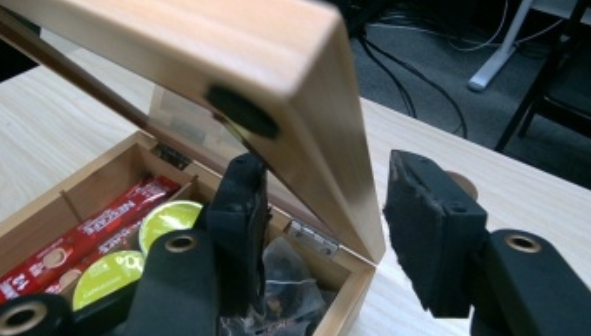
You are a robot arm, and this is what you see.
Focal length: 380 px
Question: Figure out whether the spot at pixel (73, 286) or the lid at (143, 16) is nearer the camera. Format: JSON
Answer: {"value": "lid at (143, 16)"}

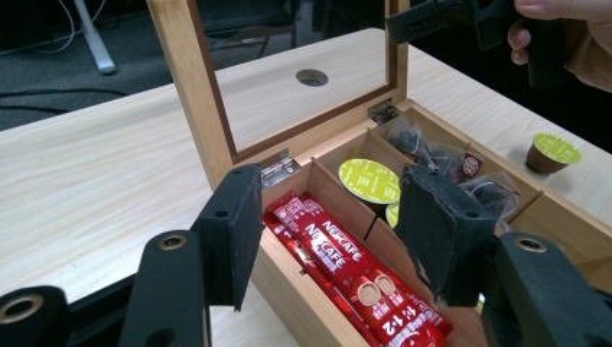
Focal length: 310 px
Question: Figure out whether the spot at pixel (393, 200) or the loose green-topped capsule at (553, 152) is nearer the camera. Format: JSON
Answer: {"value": "spot at pixel (393, 200)"}

